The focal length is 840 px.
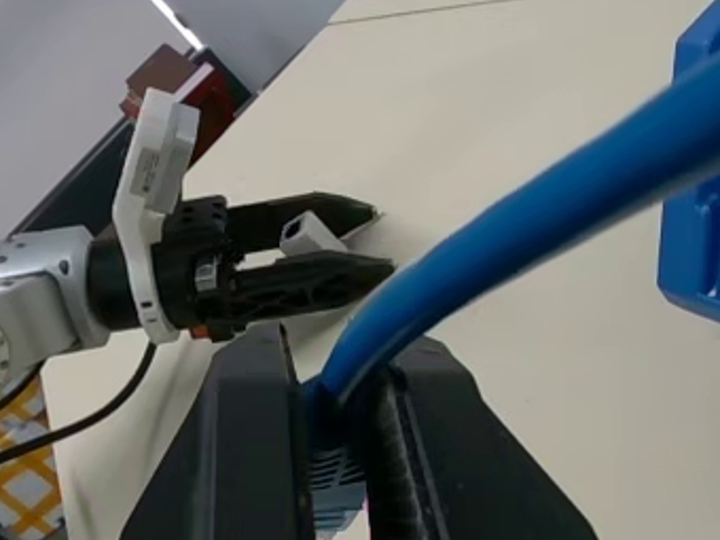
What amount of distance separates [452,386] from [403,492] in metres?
0.01

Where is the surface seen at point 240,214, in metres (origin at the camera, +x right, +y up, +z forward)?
(-0.058, 0.026, 0.403)

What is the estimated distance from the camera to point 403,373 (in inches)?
3.12

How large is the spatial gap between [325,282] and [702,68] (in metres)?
0.31

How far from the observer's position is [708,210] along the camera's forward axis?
20.3 cm

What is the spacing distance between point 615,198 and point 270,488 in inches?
1.29

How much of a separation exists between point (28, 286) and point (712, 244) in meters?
0.27

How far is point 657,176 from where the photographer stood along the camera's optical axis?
0.06m

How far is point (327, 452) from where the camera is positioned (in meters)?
0.09

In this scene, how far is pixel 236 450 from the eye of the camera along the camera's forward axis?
68mm

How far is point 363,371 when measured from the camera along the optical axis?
0.255 feet

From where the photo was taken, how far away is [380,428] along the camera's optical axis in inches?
3.07

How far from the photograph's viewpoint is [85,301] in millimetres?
371

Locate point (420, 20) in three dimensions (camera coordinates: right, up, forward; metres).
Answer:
(0.039, 0.165, 0.566)

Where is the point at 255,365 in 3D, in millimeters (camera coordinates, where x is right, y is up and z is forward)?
(-10, -9, 79)

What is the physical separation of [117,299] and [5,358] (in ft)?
0.18

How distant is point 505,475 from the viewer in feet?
0.23
